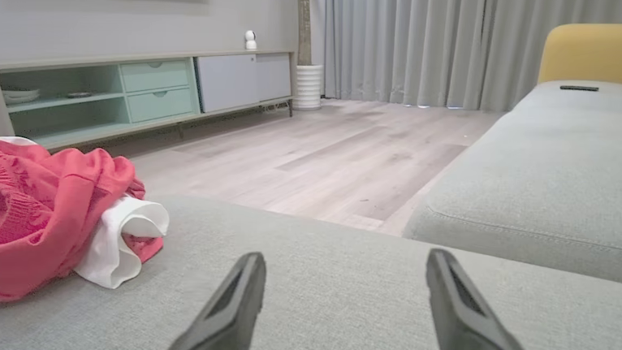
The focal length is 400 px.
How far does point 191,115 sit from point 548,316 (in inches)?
96.75

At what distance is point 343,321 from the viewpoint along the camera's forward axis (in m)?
0.280

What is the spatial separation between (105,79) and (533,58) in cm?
313.0

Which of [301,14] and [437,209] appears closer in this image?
[437,209]

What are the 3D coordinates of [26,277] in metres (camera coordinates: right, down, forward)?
(-0.229, 0.082, 0.324)

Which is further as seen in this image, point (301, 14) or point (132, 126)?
point (301, 14)

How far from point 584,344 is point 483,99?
3714 mm

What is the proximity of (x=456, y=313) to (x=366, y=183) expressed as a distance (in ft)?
5.602

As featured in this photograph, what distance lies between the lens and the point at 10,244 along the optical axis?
30.9cm

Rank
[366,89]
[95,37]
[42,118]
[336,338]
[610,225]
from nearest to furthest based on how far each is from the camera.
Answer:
[336,338]
[610,225]
[42,118]
[95,37]
[366,89]

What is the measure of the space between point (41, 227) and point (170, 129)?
2.609m

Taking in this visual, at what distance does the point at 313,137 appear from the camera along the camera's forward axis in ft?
8.722

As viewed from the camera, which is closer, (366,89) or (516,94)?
(516,94)

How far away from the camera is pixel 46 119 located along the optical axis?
210.6 cm

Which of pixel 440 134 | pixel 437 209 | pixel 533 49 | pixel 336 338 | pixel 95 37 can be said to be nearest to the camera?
pixel 336 338

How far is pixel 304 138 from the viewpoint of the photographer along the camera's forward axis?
2.617 meters

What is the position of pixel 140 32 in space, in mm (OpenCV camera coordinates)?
(-1018, -849, 2605)

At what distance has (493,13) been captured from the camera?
11.153 feet

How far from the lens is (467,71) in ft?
11.858

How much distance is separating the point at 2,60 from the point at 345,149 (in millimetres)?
1719

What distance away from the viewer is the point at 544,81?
2587mm

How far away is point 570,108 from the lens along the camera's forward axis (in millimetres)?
1294

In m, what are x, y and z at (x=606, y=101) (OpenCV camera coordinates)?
(1.104, -0.280, 1.448)
